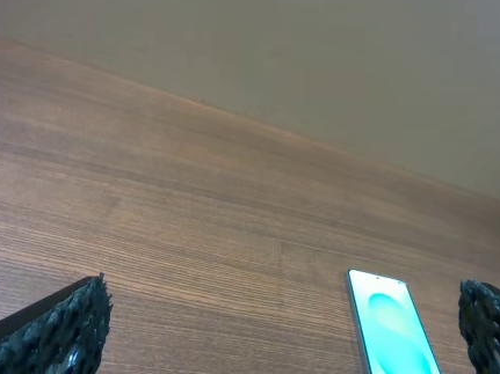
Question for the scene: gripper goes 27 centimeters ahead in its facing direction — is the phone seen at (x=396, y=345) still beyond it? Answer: no
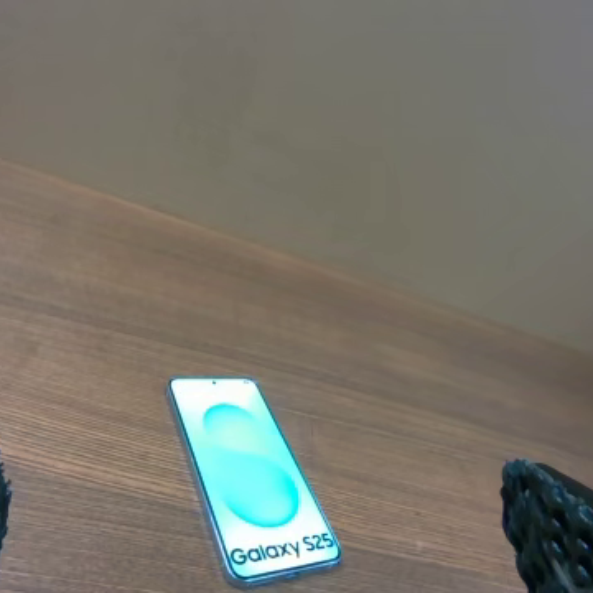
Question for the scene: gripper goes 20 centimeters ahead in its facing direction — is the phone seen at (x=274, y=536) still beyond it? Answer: no
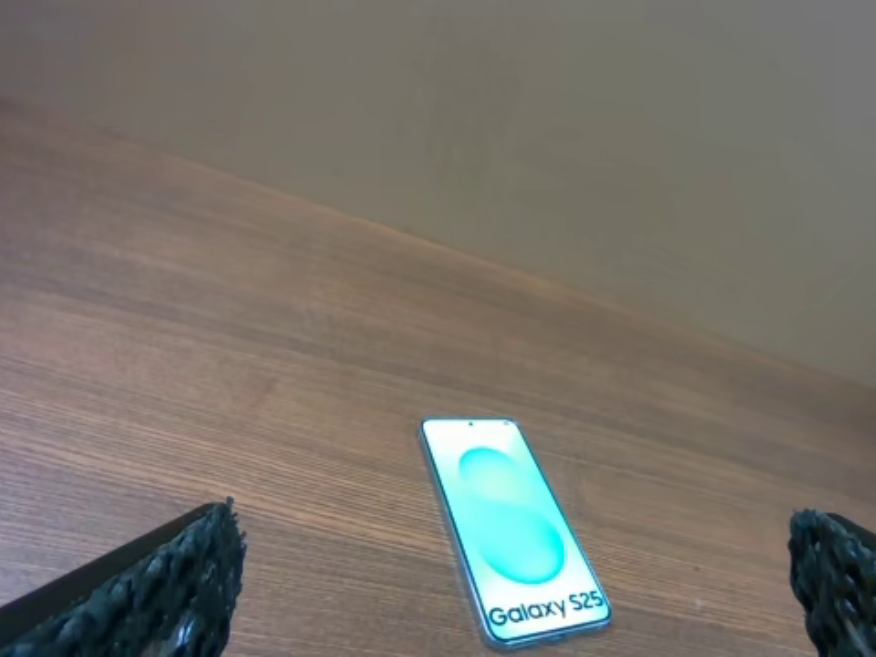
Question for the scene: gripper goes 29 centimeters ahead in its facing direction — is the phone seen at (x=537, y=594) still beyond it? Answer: no
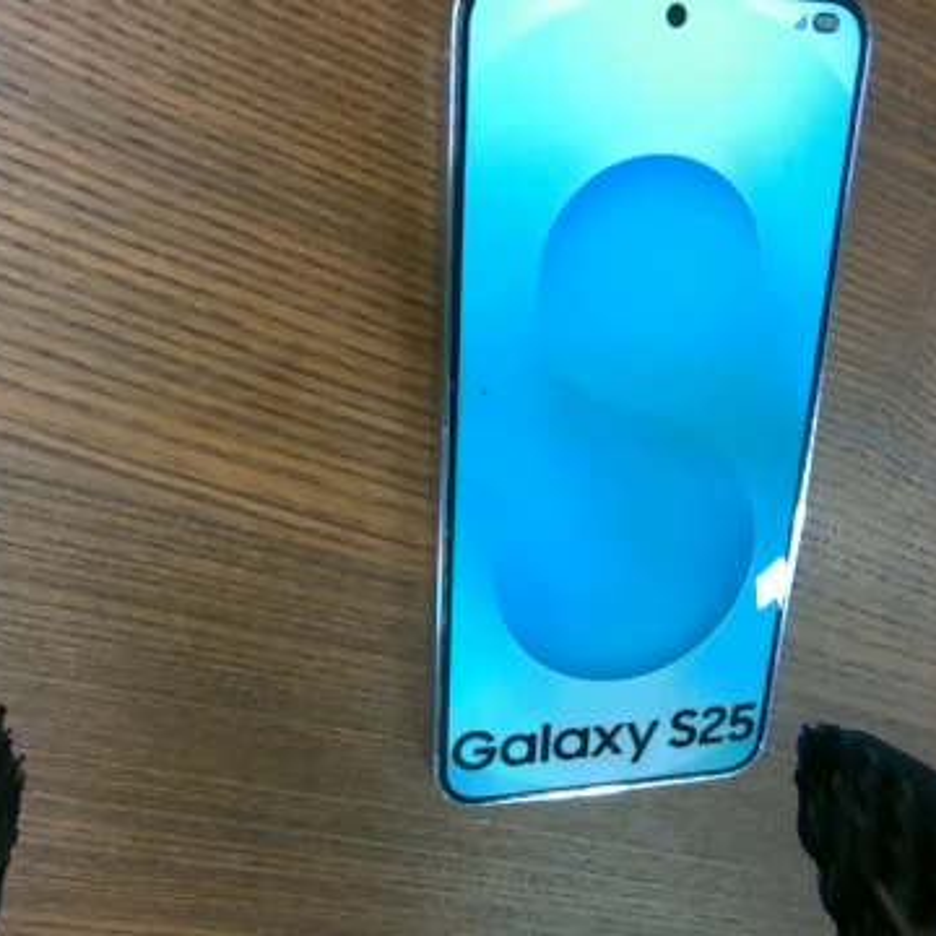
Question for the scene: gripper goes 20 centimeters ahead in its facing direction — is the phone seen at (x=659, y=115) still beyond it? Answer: no
